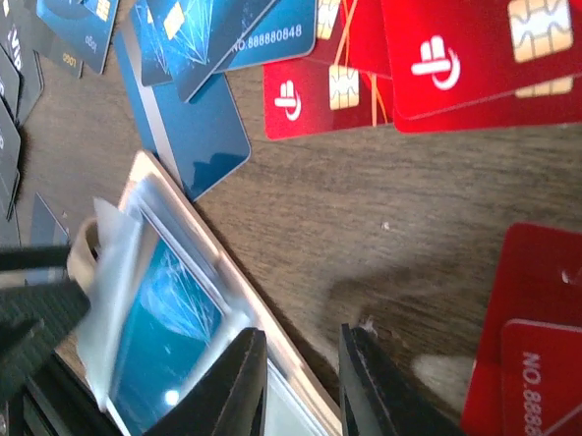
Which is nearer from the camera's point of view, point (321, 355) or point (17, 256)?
point (321, 355)

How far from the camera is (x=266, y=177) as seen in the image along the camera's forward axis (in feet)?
0.37

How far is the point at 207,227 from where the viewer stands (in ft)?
0.43

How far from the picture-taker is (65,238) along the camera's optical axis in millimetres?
217

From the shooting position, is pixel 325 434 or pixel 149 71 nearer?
pixel 325 434

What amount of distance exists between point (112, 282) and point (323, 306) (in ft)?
0.29

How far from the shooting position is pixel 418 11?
7.7 centimetres

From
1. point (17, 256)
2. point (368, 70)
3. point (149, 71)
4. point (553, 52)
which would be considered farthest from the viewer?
point (17, 256)

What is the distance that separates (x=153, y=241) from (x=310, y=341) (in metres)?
0.07

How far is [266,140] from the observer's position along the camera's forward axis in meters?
0.11

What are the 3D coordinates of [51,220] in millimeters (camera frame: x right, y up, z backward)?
(-142, -1, -228)

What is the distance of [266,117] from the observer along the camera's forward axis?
0.11 m

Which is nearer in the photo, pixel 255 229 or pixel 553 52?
pixel 553 52

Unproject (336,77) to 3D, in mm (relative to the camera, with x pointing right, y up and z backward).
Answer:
(11, 35, -94)

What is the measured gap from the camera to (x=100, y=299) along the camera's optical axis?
0.15 metres

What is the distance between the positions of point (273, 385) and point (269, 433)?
0.65 inches

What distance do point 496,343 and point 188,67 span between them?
12.1cm

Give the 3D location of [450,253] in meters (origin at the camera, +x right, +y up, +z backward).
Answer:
(0.034, -0.008, -0.080)

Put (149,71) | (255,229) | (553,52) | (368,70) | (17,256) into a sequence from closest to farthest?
(553,52) → (368,70) → (255,229) → (149,71) → (17,256)

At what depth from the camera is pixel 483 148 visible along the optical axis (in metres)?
0.07

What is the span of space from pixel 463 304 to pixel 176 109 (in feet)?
0.37

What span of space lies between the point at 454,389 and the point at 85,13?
21.0 cm

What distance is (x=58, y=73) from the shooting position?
20.7cm
